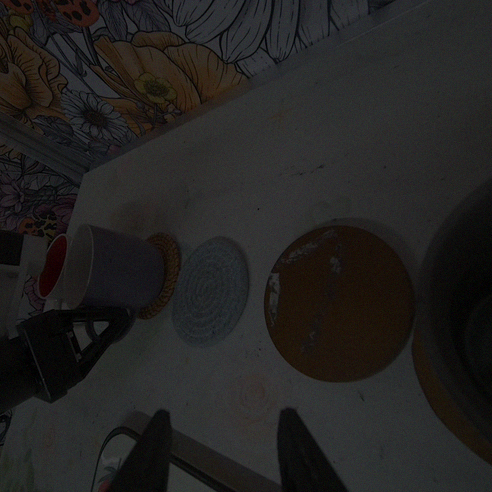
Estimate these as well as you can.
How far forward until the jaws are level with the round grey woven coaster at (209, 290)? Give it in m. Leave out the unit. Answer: 0.196
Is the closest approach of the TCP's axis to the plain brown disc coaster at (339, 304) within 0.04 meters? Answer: No.
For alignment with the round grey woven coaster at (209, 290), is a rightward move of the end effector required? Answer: No.
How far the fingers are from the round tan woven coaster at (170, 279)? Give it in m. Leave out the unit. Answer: 0.262
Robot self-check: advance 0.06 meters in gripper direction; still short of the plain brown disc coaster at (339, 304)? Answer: Yes.
